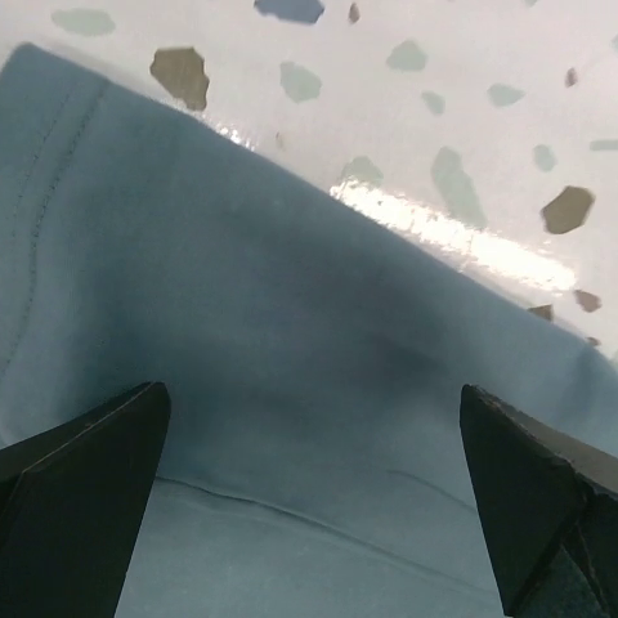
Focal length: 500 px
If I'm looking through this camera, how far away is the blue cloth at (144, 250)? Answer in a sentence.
That's 0.153 m.

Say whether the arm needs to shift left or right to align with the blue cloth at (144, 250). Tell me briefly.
Left, no doubt.

